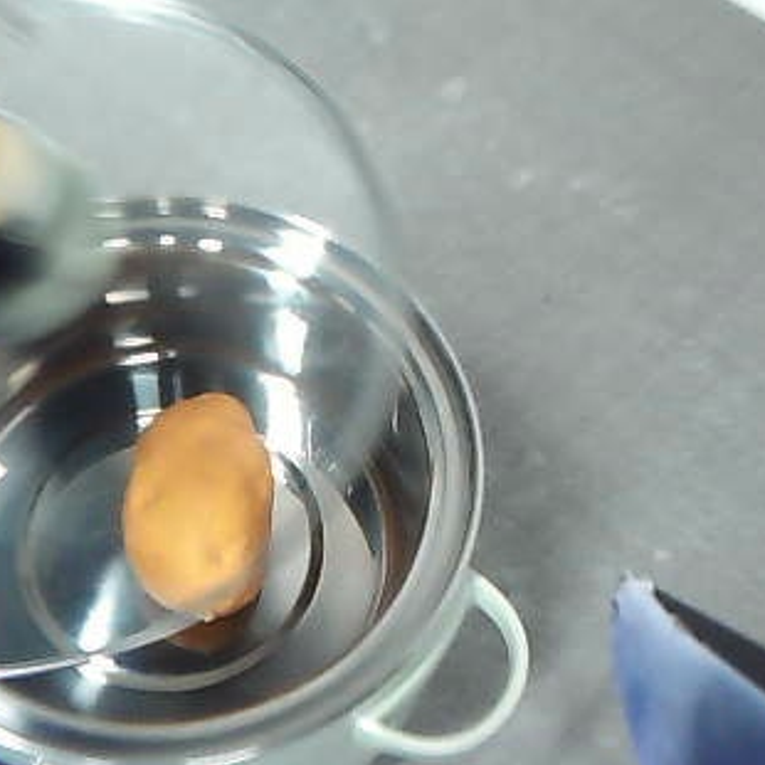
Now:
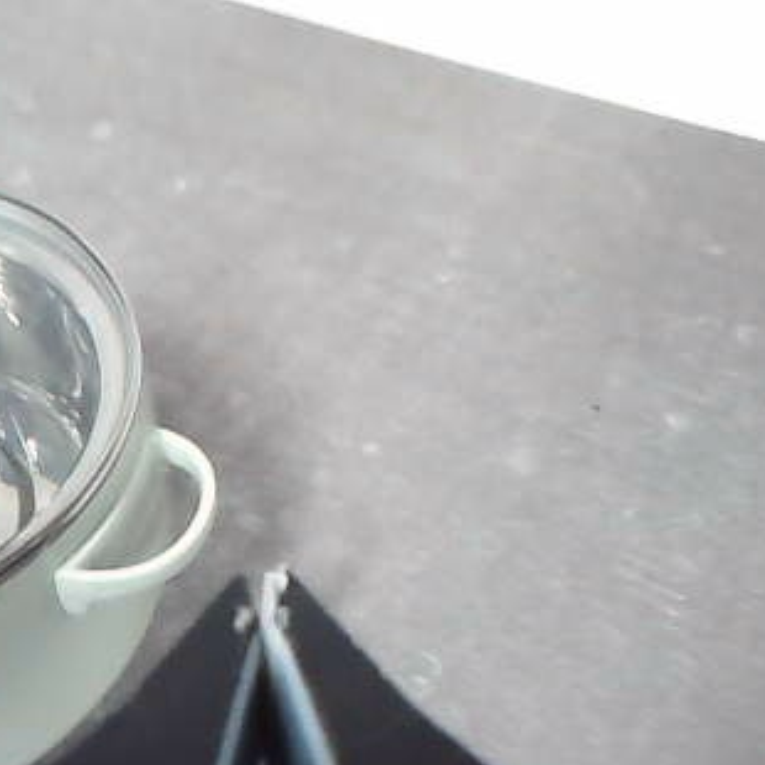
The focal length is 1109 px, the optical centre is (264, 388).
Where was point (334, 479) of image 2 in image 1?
[615, 581]
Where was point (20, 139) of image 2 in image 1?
[367, 79]
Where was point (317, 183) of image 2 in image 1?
[672, 210]
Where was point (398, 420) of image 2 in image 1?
[698, 531]
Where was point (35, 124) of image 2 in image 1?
[385, 63]
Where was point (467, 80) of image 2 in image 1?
out of view
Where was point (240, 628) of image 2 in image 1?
on the gripper
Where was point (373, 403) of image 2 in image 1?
[676, 503]
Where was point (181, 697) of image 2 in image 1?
on the gripper
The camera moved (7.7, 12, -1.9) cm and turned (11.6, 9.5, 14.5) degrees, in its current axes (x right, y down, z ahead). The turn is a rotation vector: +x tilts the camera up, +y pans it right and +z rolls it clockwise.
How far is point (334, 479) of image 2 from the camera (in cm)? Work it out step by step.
Match in image 1: (615, 581)
Lens distortion: small
With the camera's turn undone = (615, 581) rotated by (-11.6, -9.5, -14.5) degrees = (500, 734)
Parallax in y = 734 - 479 = 255 px
Pixels from centre = 734 - 388 = 346 px
Depth = (focal length * move down - pixels from centre * move ahead) / parallax = (1109 * 12 - 346 * (-1.9)) / 255 = (13308 - (-657.4)) / 255 = 13965.4 / 255 = 54.8 cm
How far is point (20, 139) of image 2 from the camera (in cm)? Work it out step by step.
Match in image 1: (367, 79)
Lens distortion: small
With the camera's turn undone = (367, 79) rotated by (-11.6, -9.5, -14.5) degrees = (133, 316)
Parallax in y = 316 - 139 = 177 px
Pixels from centre = 316 - 388 = -72 px
Depth = (focal length * move down - pixels from centre * move ahead) / parallax = (1109 * 12 - (-72) * (-1.9)) / 177 = (13308 - 136.8) / 177 = 13171.2 / 177 = 74.4 cm
